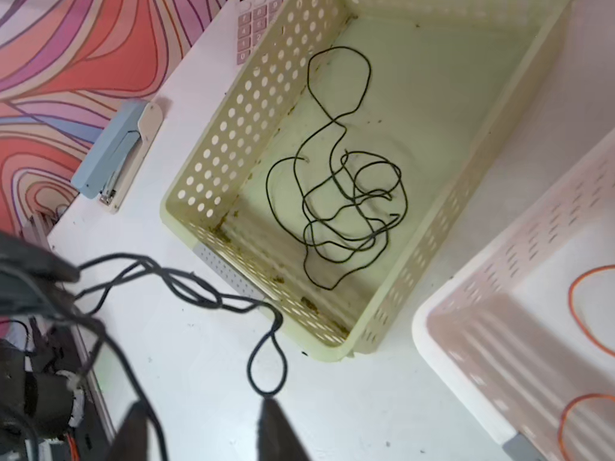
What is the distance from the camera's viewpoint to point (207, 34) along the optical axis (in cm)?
53.9

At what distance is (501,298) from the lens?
0.321m

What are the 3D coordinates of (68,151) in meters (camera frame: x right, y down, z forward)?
(-0.378, -0.116, 0.565)

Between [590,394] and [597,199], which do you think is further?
[597,199]

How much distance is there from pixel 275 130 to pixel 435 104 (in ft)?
0.493

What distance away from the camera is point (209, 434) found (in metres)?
0.368

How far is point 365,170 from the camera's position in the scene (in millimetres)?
386

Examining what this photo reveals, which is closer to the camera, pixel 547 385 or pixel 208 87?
pixel 547 385

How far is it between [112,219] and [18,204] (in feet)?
0.665

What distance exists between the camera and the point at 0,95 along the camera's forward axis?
0.454 metres

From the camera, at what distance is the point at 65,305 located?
0.287ft

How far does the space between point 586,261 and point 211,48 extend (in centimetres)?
44.5

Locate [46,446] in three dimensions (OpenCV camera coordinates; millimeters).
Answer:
(-291, 231, 414)

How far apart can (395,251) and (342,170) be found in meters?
0.086

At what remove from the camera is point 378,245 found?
36.1 cm

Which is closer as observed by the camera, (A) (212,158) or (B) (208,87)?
(A) (212,158)

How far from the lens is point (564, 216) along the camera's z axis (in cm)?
29.0

